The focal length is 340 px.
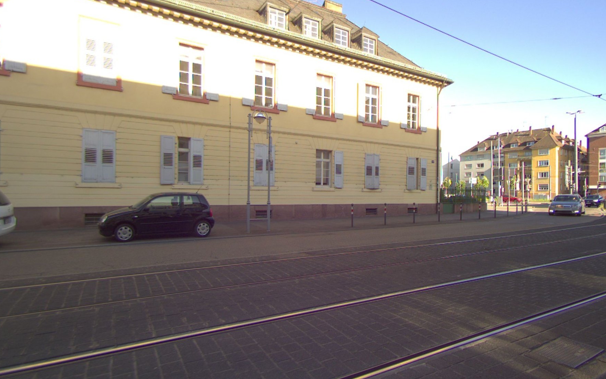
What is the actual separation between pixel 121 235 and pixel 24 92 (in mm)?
6876

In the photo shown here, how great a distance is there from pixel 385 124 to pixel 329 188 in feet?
18.5

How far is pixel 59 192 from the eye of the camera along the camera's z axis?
1307 cm

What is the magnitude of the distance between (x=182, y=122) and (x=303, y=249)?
9.48m

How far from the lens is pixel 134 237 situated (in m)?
11.0

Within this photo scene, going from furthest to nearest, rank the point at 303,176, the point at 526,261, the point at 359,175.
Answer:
the point at 359,175 → the point at 303,176 → the point at 526,261

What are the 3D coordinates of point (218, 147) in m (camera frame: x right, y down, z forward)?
(-3.93, -1.88, 15.98)

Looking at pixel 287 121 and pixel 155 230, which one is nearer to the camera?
pixel 155 230

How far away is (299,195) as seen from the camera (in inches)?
712

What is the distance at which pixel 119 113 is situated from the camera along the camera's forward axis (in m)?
14.0

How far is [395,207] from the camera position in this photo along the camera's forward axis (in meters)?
21.6

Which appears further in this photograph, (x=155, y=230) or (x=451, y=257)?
(x=155, y=230)

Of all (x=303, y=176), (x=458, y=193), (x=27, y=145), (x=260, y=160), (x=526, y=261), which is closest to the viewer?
(x=526, y=261)

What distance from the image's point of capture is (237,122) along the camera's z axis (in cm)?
1634

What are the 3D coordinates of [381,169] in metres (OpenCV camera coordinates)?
(4.91, -1.19, 20.91)

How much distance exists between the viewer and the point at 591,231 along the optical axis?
12.3 meters

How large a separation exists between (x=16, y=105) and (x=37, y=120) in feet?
2.50

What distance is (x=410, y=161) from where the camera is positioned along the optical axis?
21858 mm

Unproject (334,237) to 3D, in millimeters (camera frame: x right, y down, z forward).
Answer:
(1080, 1548, 11277)

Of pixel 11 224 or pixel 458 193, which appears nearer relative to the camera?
pixel 11 224

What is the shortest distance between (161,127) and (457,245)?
40.8ft

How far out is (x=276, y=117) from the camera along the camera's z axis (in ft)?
57.2

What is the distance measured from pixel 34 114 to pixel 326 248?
11897mm
